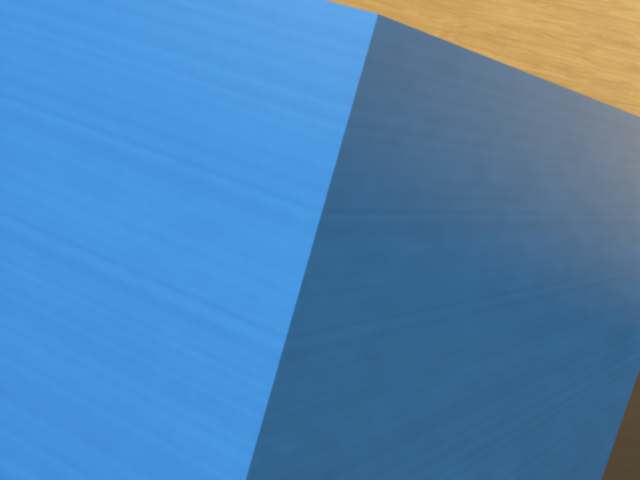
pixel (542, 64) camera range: 2796 mm
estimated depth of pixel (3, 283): 167 mm
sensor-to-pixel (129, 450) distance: 156 mm
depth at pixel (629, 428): 814 mm
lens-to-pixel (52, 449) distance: 163 mm
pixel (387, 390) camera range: 182 mm
